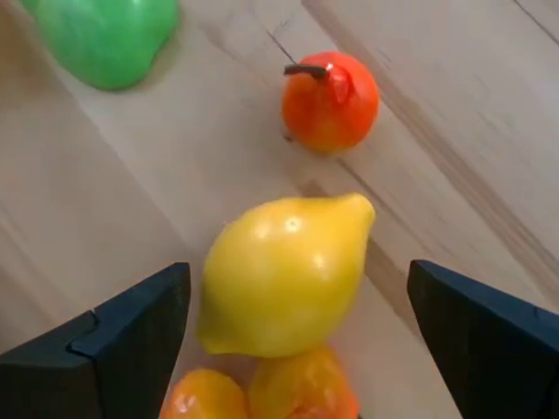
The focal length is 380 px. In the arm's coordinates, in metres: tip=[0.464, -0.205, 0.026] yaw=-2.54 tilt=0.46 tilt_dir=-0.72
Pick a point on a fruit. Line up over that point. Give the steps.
Fruit: at (284, 260)
Going straight down, the gripper lands at: (306, 274)
Offset right in the picture ≈ -0.005 m
Offset up in the picture ≈ 0.005 m
Picture right, in the arm's axes = (cos(yaw), sin(yaw)) = (cos(-2.54), sin(-2.54)) = (-0.824, -0.566)
Picture up, in the arm's axes = (-sin(yaw), cos(yaw)) = (0.566, -0.824)
Move = offset right × picture right + offset up × picture up = -0.005 × (-0.824, -0.566) + 0.005 × (0.566, -0.824) = (0.007, -0.001) m
New position = tip + move = (0.464, -0.205) + (0.007, -0.001) = (0.471, -0.206) m
Distance to move = √(0.007² + (-0.001)²) = 0.007 m
Lined up before moving (within 0.02 m)? 0.007 < 0.02, so yes
